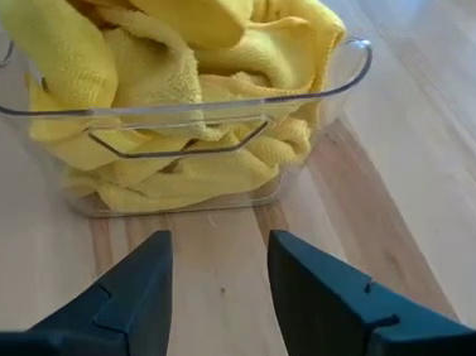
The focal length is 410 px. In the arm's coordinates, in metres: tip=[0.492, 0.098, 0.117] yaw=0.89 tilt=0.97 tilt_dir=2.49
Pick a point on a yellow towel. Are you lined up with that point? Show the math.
Yellow towel: pixel (147, 27)
Spot straight below the gripper: (217, 352)
Error right in the image: about -0.028 m
Error up in the image: about 0.105 m
Image right, in the arm's axes = (cos(yaw), sin(yaw)) = (cos(0.89), sin(0.89)) = (0.629, 0.777)
Image up, in the arm's axes = (-sin(yaw), cos(yaw)) = (-0.777, 0.629)
Move = error right * image right + error up * image up = -0.028 * (0.629, 0.777) + 0.105 * (-0.777, 0.629) = (-0.099, 0.044) m
Goal = tip + move = (0.492, 0.098) + (-0.099, 0.044) = (0.393, 0.142) m
Length of the move = sqrt((-0.099)^2 + 0.044^2) = 0.108 m
Lined up (within 0.02 m)? 0.108 >= 0.02, so no
